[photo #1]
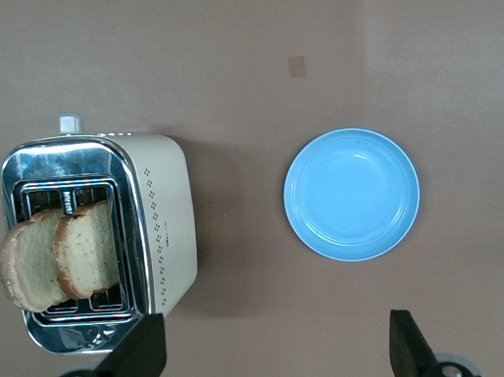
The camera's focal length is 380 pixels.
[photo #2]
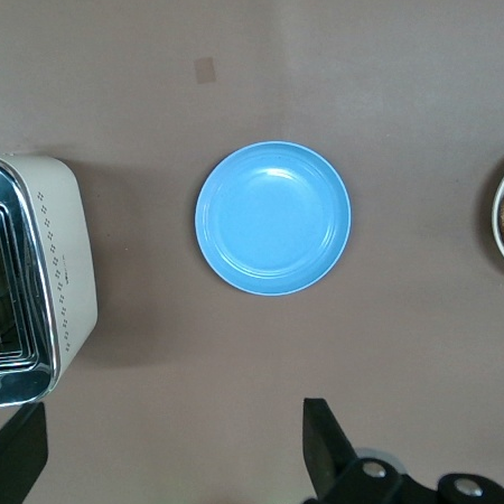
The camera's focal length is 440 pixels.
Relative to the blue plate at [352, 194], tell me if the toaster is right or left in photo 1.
left
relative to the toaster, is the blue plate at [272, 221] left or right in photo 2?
right
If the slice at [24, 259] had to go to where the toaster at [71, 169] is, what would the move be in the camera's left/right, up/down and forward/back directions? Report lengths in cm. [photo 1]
right: 3.6 cm, up: 9.2 cm and forward: 1.8 cm
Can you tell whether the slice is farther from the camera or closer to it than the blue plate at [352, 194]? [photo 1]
closer
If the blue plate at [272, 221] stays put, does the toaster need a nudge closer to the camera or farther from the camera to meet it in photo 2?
farther
